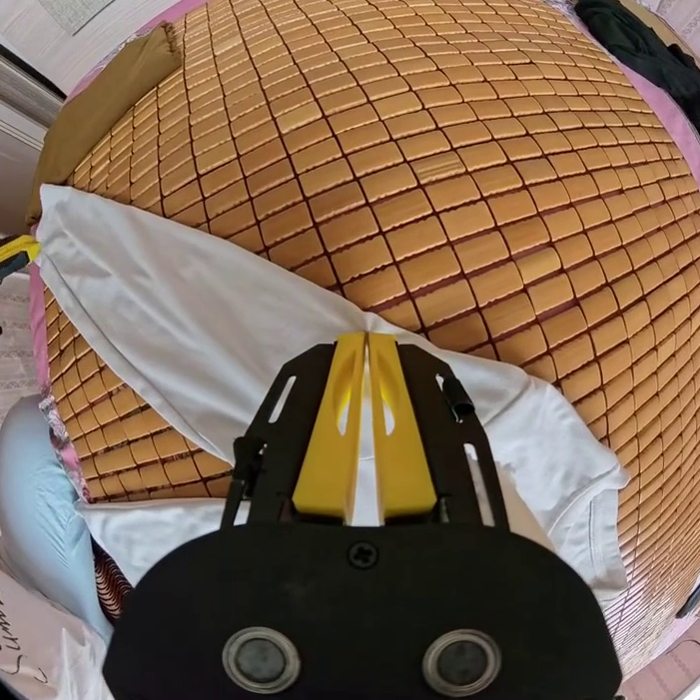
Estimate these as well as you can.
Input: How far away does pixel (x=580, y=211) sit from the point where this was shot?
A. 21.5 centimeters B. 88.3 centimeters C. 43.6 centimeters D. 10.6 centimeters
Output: A
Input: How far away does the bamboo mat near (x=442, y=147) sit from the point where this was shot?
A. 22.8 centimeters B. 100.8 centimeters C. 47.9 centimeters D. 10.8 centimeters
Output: A
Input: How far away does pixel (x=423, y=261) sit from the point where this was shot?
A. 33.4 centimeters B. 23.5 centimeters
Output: B
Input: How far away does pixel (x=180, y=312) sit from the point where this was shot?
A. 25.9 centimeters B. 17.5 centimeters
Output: A
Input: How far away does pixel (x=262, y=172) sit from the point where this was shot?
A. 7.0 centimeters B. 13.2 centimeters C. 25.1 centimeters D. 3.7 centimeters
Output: C
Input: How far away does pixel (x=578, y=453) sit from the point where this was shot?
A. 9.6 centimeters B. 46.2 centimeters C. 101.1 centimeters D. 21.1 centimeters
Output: D
